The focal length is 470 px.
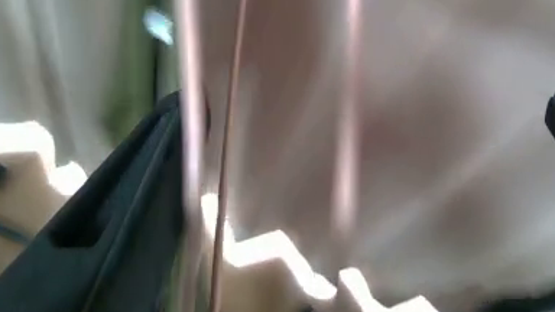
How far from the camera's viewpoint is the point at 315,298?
1020 millimetres

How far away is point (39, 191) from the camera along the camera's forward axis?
37.91 inches

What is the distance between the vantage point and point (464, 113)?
21.26 inches

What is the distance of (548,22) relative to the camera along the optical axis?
1.302 ft
